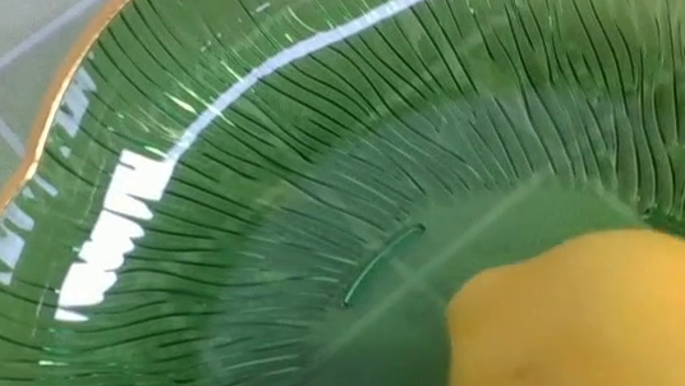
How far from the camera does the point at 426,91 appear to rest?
0.843 feet

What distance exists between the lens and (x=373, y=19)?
0.251 metres

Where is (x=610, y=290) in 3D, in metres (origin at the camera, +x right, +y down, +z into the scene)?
(0.042, 0.016, 0.188)

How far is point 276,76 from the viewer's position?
24.7cm

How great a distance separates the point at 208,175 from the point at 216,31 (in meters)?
0.030

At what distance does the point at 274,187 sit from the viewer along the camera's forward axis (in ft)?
0.815

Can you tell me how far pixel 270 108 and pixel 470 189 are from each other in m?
0.047

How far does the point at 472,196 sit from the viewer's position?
0.829 feet

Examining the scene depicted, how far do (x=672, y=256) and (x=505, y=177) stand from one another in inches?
2.61

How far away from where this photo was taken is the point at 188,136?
9.44 inches

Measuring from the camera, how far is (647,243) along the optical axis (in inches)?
7.69

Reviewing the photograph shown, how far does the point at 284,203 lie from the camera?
0.248 meters

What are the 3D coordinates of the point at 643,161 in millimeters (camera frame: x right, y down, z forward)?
(63, -6, 253)

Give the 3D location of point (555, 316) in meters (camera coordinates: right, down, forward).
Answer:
(0.033, 0.020, 0.186)

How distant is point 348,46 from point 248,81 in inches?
0.91

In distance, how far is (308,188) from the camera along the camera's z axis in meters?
0.250

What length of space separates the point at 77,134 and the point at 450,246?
0.267 ft
